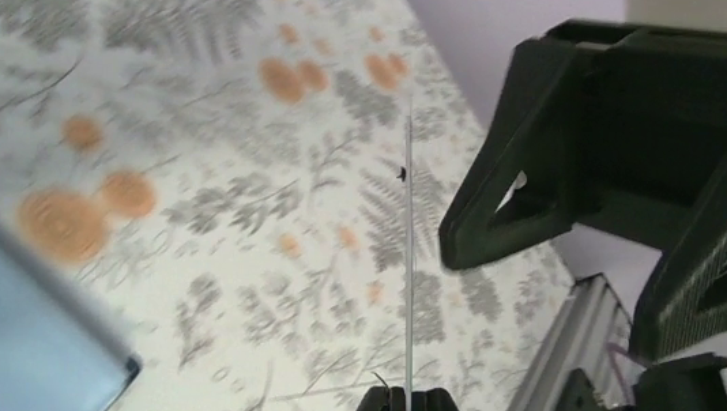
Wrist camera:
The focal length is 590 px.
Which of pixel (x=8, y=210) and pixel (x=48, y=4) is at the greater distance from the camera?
Pixel (x=48, y=4).
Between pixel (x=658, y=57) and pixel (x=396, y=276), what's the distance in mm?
310 mm.
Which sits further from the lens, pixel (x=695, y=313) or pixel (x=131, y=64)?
Pixel (x=131, y=64).
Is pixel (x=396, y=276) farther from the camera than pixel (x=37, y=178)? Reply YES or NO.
YES.
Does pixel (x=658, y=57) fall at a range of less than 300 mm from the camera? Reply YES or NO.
YES.
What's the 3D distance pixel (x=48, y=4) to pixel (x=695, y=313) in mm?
350 mm.
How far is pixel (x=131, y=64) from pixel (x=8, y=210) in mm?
124 mm.
